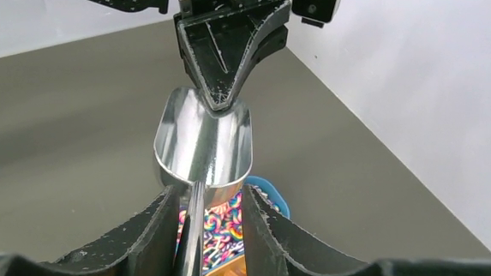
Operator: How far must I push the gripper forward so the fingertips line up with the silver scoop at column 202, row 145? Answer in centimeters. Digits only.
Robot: 6.2
